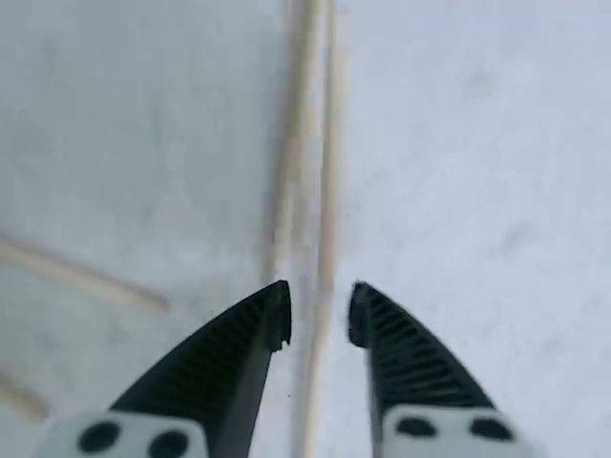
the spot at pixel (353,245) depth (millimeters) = 147
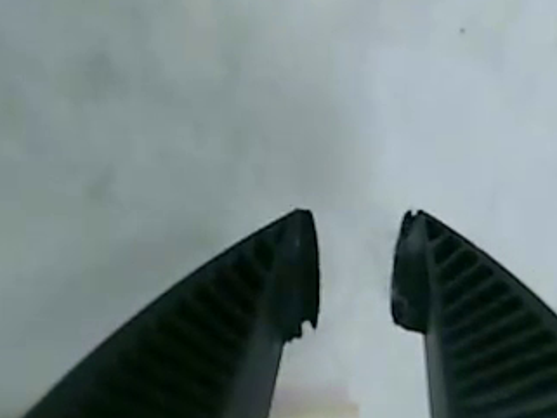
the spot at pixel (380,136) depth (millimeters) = 176
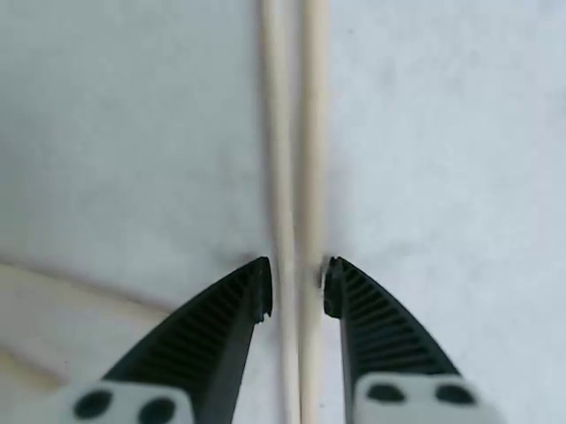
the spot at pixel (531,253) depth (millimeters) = 135
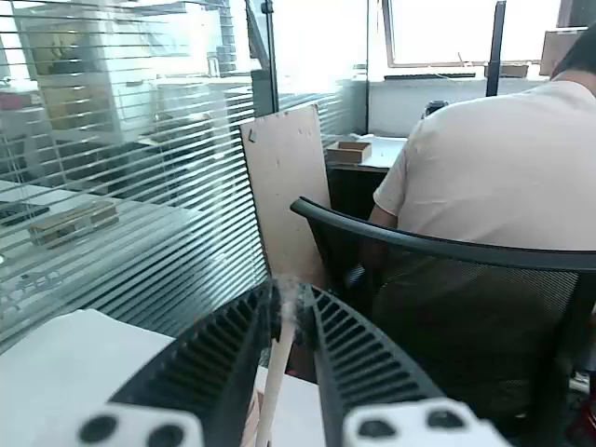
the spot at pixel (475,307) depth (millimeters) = 719
